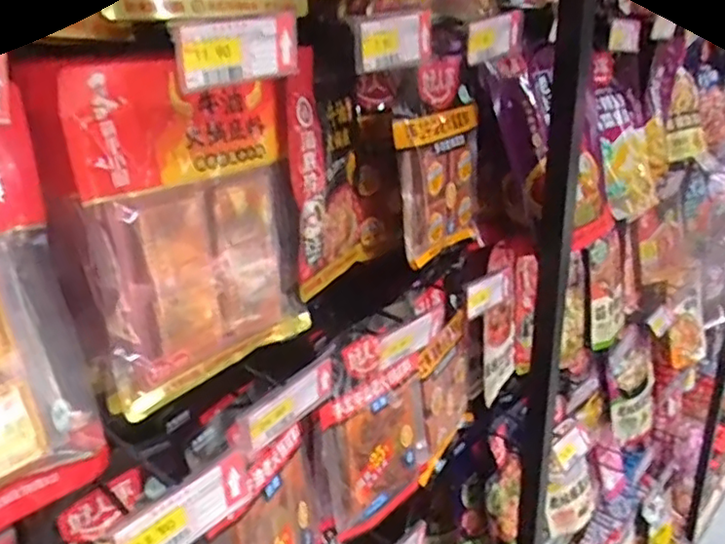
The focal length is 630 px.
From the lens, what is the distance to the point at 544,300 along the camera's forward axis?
0.798m

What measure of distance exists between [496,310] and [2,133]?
0.705 meters

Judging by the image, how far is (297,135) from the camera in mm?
559

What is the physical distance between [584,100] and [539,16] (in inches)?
7.03

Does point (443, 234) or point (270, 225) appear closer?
point (270, 225)

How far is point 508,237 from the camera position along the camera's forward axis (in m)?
0.838

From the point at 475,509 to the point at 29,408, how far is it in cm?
78.2

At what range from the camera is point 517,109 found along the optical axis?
786 millimetres

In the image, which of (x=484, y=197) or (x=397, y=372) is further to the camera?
(x=484, y=197)

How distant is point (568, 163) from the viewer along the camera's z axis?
0.724 m

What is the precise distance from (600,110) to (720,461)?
5.570 feet

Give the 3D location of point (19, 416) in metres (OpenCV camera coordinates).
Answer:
(-0.204, 0.086, 0.377)

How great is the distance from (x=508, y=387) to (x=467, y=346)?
252 millimetres

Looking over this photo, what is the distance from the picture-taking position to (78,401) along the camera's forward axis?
0.427m

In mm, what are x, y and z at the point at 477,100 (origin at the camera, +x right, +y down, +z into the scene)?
(142, -211, 780)

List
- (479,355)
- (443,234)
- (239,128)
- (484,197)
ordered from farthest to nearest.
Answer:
(479,355)
(484,197)
(443,234)
(239,128)

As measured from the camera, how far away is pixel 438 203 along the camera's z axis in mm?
731

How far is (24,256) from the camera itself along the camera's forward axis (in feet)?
1.291

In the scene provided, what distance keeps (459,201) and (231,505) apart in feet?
1.531

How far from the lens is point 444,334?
2.838ft

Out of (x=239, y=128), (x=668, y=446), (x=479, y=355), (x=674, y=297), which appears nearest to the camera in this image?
(x=239, y=128)

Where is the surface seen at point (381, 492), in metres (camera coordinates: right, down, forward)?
(0.022, 0.256, 0.735)

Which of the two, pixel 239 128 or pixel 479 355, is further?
pixel 479 355
